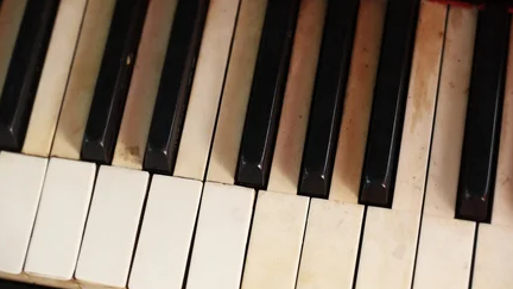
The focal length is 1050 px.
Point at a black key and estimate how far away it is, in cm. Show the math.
Pixel: (485, 114)
Endpoints: (473, 219), (496, 5)
Apparent size = √((496 − 473)² + (219 − 5)²) = 215 px
Physical size ≈ 9.2 cm
Depth = focal length × physical size ÷ apparent size = 1050 × 9.2 ÷ 215 = 44.9 cm
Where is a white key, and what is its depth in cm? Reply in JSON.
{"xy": [442, 203], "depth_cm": 44.6}
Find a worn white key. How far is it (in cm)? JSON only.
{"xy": [506, 214], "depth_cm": 44.3}
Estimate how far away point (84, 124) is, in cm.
47.0
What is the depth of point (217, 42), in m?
0.474
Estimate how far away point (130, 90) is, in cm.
47.1
